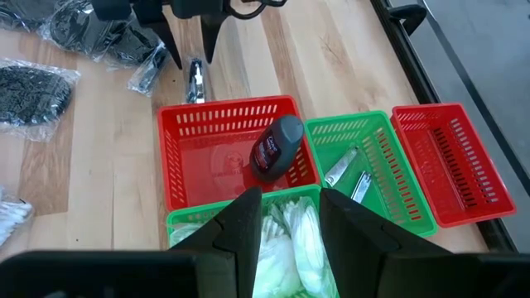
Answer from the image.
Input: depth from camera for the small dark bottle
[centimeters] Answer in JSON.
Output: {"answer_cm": 25.4}
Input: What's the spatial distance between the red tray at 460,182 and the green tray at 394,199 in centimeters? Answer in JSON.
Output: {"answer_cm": 11.6}
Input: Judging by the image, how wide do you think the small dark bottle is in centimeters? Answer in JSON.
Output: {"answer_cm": 4.0}
